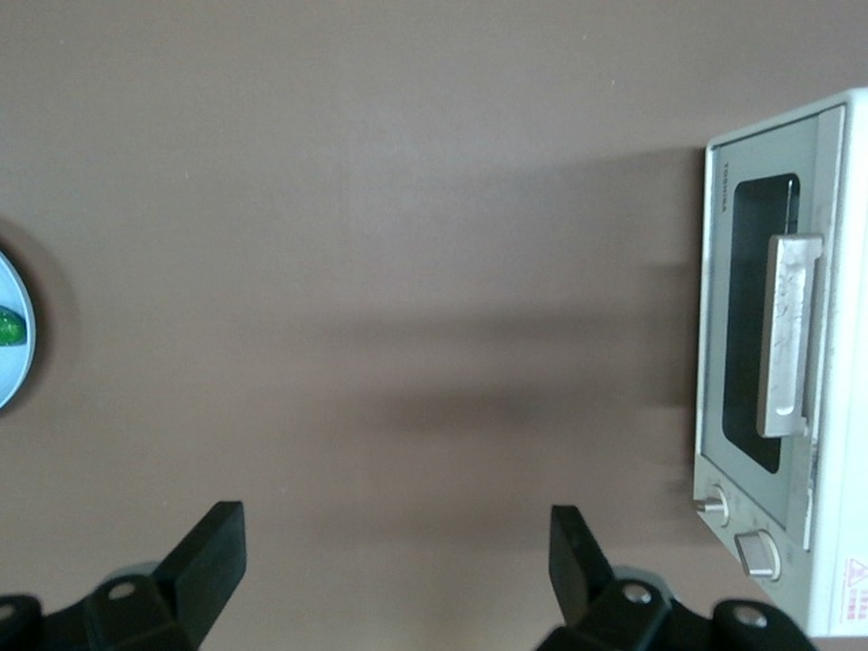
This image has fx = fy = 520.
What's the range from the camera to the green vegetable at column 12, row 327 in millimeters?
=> 513 mm
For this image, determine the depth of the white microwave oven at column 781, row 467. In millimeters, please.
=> 380 mm
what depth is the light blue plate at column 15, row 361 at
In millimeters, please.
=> 530 mm
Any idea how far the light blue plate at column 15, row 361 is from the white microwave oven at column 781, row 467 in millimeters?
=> 705 mm
